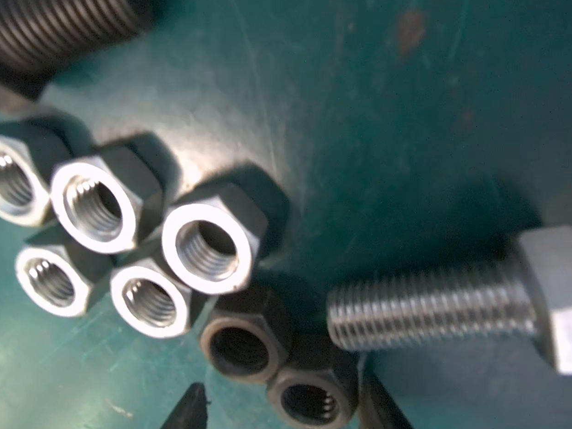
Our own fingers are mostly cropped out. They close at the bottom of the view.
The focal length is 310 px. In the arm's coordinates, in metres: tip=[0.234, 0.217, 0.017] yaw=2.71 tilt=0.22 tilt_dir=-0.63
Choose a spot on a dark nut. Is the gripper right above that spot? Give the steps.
Dark nut: at (312, 402)
Going straight down, the gripper lands at: (283, 413)
Offset right in the image ≈ 0.009 m
Offset up in the image ≈ 0.007 m
Image right, in the arm's axes = (cos(yaw), sin(yaw)) = (cos(2.71), sin(2.71)) = (-0.908, 0.418)
Image up, in the arm's axes = (-sin(yaw), cos(yaw)) = (-0.418, -0.908)
Move = offset right × image right + offset up × image up = 0.009 × (-0.908, 0.418) + 0.007 × (-0.418, -0.908) = (-0.011, -0.003) m
Goal = tip + move = (0.234, 0.217) + (-0.011, -0.003) = (0.223, 0.214) m
Length of the move = √((-0.011)² + (-0.003)²) = 0.011 m
Lined up (within 0.02 m)? 0.011 < 0.02, so yes
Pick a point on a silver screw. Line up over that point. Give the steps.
Silver screw: at (440, 309)
Going straight down, the gripper lands at: (283, 413)
Offset right in the image ≈ 0.032 m
Offset up in the image ≈ 0.047 m
Image right, in the arm's axes = (cos(yaw), sin(yaw)) = (cos(2.71), sin(2.71)) = (-0.908, 0.418)
Image up, in the arm's axes = (-sin(yaw), cos(yaw)) = (-0.418, -0.908)
Move = offset right × image right + offset up × image up = 0.032 × (-0.908, 0.418) + 0.047 × (-0.418, -0.908) = (-0.049, -0.029) m
Goal = tip + move = (0.234, 0.217) + (-0.049, -0.029) = (0.185, 0.188) m
Length of the move = √((-0.049)² + (-0.029)²) = 0.057 m
Lined up already (within 0.02 m)? 0.057 ≥ 0.02, so no
